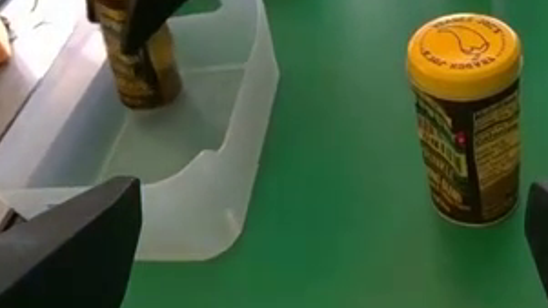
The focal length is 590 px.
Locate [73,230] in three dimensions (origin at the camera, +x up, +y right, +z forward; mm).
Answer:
(-11, -28, 83)

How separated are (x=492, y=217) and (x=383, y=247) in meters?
0.060

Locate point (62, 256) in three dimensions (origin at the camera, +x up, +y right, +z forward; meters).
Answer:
(-0.013, -0.028, 0.080)

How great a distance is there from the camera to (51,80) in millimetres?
404

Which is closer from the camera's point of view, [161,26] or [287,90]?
[161,26]

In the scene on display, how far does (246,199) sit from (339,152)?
0.067 meters

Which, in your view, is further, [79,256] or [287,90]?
[287,90]

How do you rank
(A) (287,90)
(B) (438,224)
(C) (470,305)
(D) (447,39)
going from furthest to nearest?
(A) (287,90) > (B) (438,224) > (C) (470,305) > (D) (447,39)

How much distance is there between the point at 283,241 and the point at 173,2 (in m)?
0.166

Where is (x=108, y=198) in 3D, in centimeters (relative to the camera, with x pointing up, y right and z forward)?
(-0.7, -2.7, 9.6)

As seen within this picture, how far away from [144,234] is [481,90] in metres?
0.194

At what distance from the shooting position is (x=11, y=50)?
8.299ft

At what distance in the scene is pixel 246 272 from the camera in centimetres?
34.5

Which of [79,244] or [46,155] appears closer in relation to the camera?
[79,244]

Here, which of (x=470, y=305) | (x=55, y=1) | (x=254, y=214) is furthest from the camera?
(x=55, y=1)

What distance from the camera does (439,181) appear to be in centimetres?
30.6

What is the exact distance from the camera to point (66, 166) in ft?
1.331

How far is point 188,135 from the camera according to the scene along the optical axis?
0.434 metres

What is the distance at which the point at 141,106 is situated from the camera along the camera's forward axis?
45.5 centimetres

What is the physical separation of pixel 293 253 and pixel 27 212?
15.0cm

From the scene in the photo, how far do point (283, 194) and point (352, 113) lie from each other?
0.250 feet

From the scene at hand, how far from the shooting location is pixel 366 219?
34.5 cm

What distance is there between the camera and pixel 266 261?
0.346 metres
